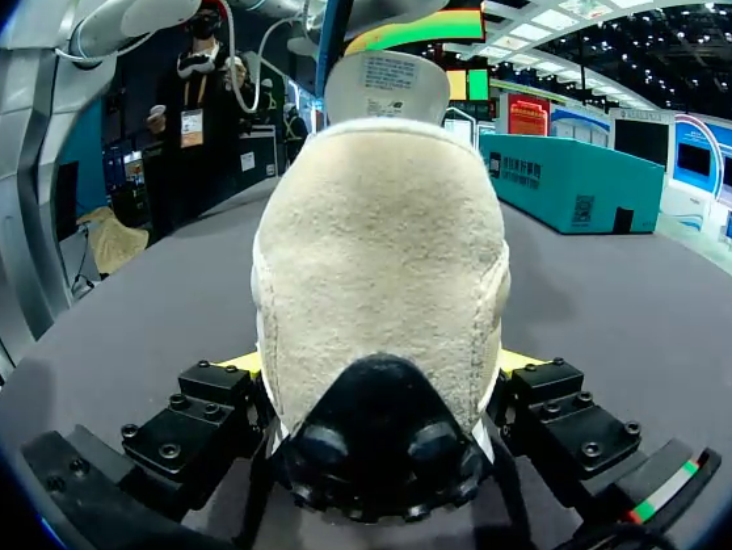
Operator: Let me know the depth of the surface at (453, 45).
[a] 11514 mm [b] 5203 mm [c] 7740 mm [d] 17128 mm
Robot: b
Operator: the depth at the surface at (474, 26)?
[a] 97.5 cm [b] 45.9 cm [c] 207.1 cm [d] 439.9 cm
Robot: d
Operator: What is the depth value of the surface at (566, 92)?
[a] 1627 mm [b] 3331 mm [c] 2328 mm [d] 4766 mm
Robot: d
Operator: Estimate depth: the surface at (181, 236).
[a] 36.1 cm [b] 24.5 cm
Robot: a
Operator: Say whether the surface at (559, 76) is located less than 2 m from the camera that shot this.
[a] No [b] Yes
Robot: a
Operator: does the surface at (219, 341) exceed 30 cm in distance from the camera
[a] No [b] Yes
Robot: a
